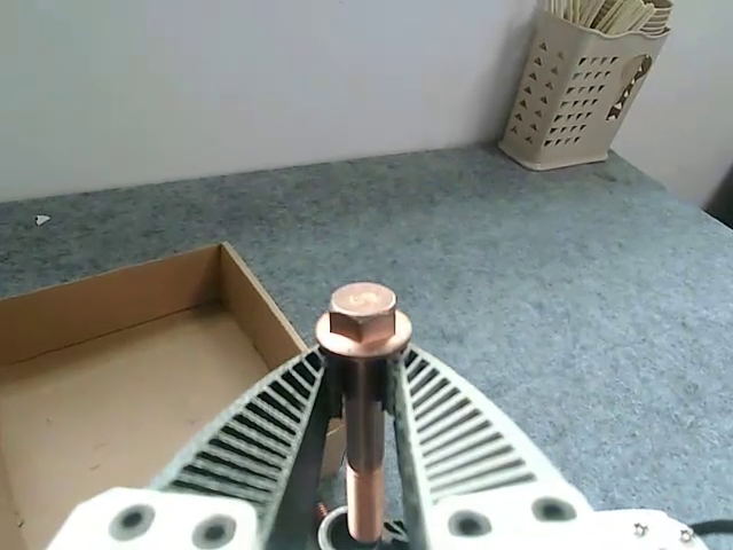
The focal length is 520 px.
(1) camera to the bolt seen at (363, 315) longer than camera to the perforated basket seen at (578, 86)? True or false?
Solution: False
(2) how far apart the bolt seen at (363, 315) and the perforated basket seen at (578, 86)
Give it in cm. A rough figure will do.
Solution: 56 cm
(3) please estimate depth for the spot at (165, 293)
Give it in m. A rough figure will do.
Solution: 0.33 m
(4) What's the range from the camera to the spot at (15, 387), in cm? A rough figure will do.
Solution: 29 cm
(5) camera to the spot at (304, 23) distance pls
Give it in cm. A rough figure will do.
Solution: 44 cm
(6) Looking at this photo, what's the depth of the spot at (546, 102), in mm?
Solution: 588 mm
